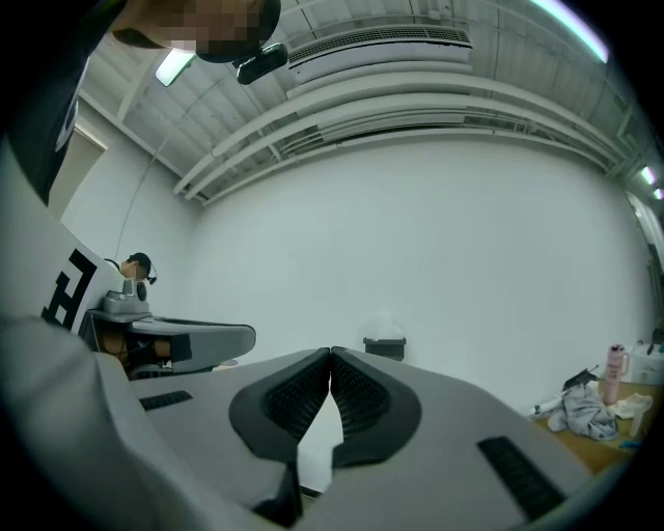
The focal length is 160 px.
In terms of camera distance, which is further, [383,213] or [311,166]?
[311,166]

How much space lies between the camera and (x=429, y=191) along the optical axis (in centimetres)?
81.8

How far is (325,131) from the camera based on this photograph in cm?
111.7

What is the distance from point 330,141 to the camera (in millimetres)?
1218

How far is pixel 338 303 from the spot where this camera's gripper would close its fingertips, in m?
0.68

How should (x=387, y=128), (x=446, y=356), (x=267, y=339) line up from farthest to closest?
(x=387, y=128), (x=267, y=339), (x=446, y=356)

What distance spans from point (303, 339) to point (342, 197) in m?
0.91

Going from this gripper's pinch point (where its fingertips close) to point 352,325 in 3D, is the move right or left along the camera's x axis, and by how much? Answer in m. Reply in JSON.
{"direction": "right", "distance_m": 0.098}

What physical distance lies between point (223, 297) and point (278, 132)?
1417 mm

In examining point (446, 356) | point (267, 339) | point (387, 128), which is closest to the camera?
point (446, 356)

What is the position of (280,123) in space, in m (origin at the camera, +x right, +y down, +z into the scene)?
(-0.490, -1.319, 1.137)

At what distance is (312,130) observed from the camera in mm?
1149

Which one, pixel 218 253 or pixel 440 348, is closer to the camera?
pixel 440 348

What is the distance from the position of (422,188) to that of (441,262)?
501 millimetres

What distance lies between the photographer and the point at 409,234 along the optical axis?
76.5cm

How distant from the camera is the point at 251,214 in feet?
4.31

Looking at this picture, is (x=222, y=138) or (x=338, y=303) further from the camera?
(x=222, y=138)

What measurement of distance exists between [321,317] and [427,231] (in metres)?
0.71

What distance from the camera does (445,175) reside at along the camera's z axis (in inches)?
32.19

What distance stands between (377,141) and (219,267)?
1.78 metres

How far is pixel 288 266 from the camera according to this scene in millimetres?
958

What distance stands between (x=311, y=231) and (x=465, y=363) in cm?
107.6

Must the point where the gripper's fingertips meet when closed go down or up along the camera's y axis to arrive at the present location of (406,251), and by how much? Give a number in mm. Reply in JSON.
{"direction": "up", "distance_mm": 117}

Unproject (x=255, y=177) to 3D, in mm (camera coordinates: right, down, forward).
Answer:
(-820, -920, 1445)

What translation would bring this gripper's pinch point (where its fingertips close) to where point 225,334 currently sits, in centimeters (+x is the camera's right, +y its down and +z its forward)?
(-8.5, 0.7, 0.6)

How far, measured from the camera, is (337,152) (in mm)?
1223

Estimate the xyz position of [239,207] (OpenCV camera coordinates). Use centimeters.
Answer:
(-98.0, -59.0, 144.5)
